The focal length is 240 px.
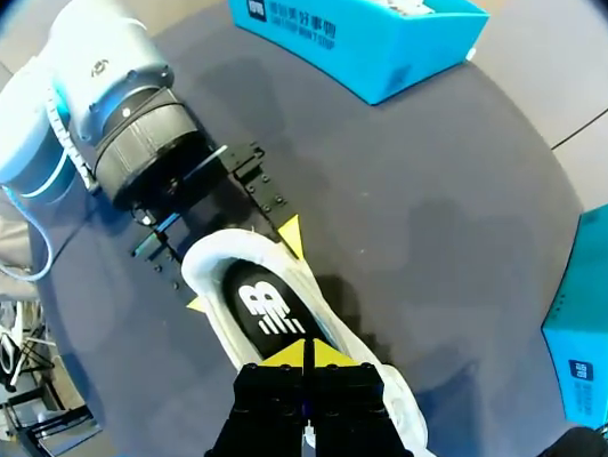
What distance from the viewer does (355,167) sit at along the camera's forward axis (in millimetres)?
258

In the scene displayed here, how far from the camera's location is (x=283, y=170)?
0.259 metres

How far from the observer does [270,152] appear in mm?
265

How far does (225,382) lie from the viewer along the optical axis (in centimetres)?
20.6

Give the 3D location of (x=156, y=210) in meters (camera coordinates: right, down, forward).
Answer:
(-0.115, -0.016, 0.162)

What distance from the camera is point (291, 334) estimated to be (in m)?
0.184

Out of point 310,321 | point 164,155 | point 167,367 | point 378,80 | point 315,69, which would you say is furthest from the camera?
point 315,69

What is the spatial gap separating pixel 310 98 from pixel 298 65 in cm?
8.0

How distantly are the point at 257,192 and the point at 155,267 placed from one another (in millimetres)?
104

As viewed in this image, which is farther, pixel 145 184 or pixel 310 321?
pixel 310 321

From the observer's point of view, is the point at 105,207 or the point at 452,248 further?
the point at 105,207

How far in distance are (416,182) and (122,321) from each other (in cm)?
39.8

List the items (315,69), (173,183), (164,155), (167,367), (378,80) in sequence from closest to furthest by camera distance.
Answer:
(164,155)
(173,183)
(167,367)
(378,80)
(315,69)

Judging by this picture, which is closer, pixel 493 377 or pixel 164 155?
pixel 164 155

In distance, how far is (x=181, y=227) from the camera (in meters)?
0.247

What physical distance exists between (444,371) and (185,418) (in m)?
0.311

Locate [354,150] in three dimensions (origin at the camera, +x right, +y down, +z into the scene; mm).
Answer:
(57, -91, 263)

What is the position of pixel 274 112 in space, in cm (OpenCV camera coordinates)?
(-3.8, -14.8, 28.0)

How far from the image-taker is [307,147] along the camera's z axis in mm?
265

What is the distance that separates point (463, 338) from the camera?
208 millimetres

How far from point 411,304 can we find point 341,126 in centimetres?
21.9

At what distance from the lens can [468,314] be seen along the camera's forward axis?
0.705 feet

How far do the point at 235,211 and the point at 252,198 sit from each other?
0.223ft
